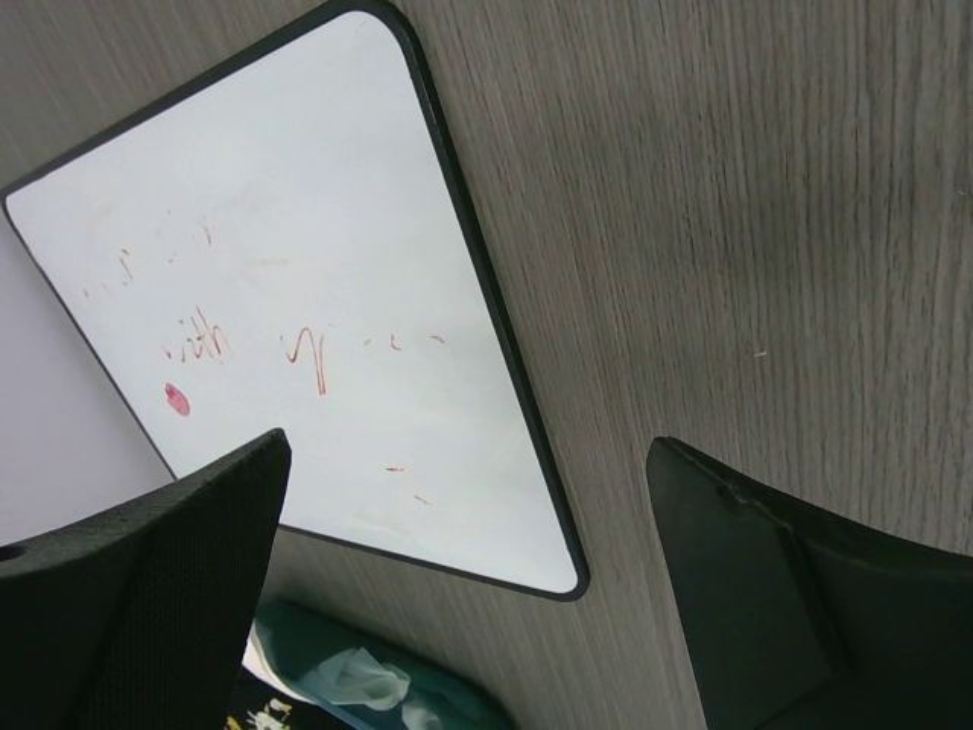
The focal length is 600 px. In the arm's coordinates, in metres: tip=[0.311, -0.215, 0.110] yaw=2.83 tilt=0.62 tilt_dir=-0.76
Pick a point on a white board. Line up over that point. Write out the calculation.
White board: at (254, 251)
Going straight down, the gripper lands at: (618, 289)
Offset right in the image ~ -0.193 m
Offset up in the image ~ -0.031 m (as if seen from straight overhead; perspective puts the point's pixel above the landing spot)
Image right, in the arm's axes = (cos(yaw), sin(yaw)) = (cos(2.83), sin(2.83)) = (-0.952, 0.307)
Image up, in the arm's axes = (-sin(yaw), cos(yaw)) = (-0.307, -0.952)
Move = offset right * image right + offset up * image up = -0.193 * (-0.952, 0.307) + (-0.031) * (-0.307, -0.952) = (0.193, -0.030) m
Target = tip + move = (0.311, -0.215) + (0.193, -0.030) = (0.504, -0.245) m
Length of the move = sqrt(0.193**2 + (-0.030)**2) = 0.195 m
Lined up already (within 0.02 m)? 0.195 >= 0.02, so no
